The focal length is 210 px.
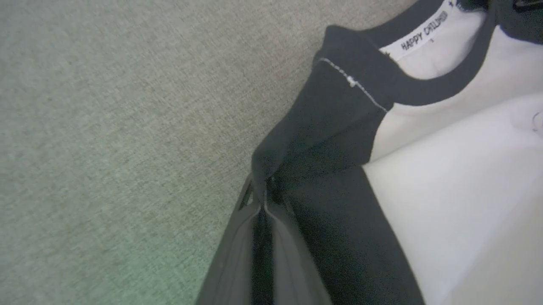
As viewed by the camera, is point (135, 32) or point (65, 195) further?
point (135, 32)

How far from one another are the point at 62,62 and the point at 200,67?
3.03 inches

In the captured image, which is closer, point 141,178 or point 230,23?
point 141,178

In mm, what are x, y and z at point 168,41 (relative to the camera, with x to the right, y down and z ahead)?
(-60, -62, 120)

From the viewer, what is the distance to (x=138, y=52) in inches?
4.57

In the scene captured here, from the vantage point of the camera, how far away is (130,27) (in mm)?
120

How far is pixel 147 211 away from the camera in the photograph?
10.0cm

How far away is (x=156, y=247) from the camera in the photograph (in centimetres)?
9.8

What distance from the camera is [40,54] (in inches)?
4.33

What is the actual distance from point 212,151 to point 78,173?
6.6 cm

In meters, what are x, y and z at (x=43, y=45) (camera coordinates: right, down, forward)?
(-0.131, -0.059, 0.112)

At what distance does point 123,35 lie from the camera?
0.118 metres

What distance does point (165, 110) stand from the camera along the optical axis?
110mm

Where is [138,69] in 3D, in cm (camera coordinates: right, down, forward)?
(-7.3, -4.3, 11.4)

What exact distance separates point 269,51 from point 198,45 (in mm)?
42

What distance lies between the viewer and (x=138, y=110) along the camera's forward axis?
0.357 feet

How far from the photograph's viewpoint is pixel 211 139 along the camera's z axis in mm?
110

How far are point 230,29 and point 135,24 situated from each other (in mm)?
57

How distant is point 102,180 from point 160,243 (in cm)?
4.2

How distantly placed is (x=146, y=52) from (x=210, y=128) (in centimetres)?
5.9
